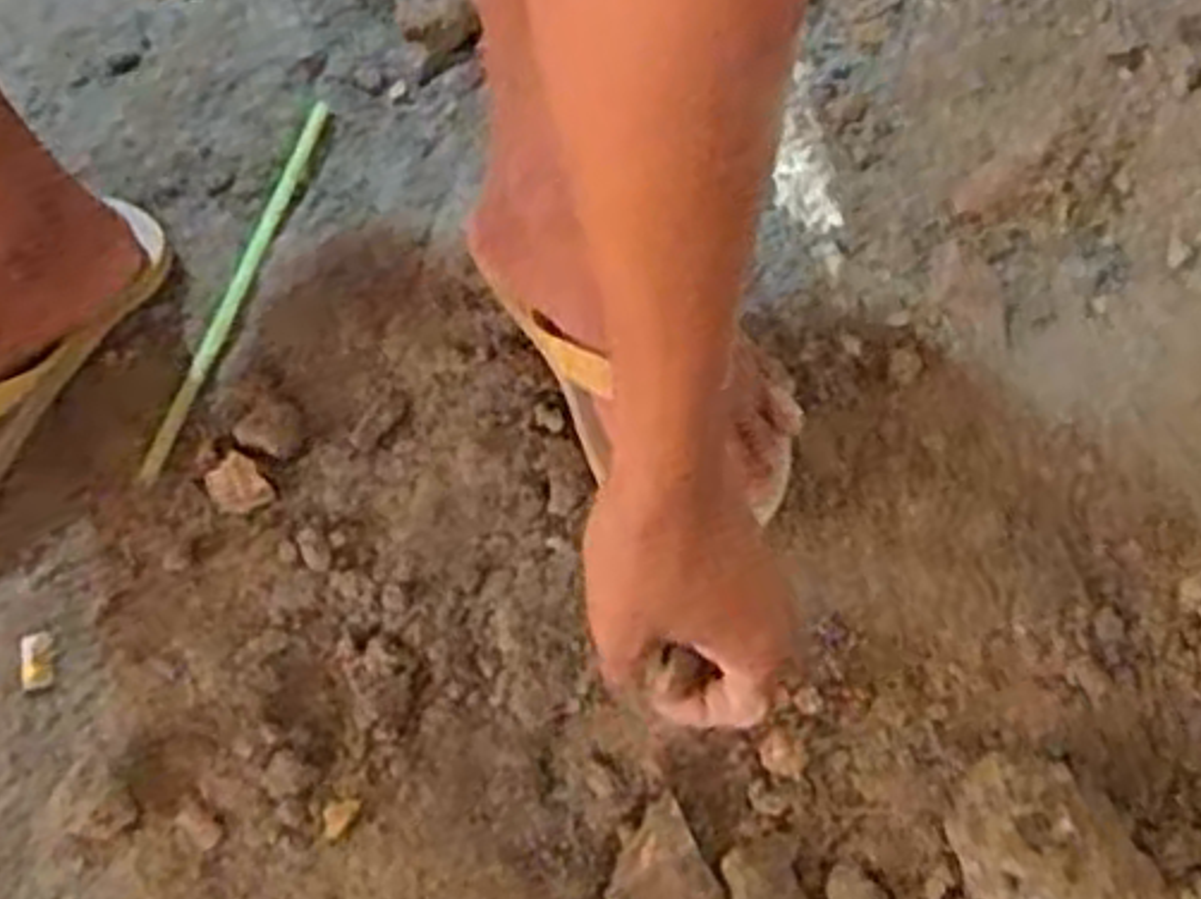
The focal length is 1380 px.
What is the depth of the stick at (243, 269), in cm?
76.0
